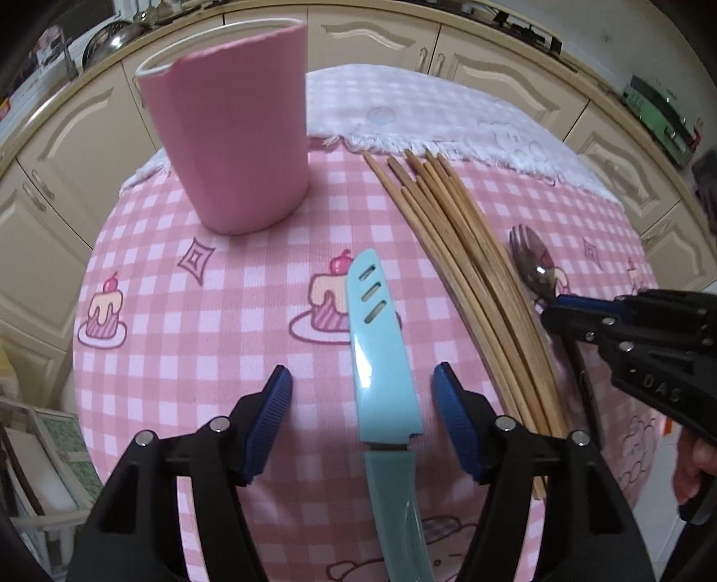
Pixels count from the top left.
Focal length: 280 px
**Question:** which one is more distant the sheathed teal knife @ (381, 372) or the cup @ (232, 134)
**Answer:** the sheathed teal knife

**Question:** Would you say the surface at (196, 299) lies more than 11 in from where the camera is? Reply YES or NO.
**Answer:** NO

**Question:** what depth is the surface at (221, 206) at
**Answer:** 4.9 in

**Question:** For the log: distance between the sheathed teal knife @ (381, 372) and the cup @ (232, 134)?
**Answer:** 4.8 in

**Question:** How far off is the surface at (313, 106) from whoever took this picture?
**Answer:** 8.2 in

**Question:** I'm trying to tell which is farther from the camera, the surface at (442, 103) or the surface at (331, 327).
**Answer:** the surface at (442, 103)

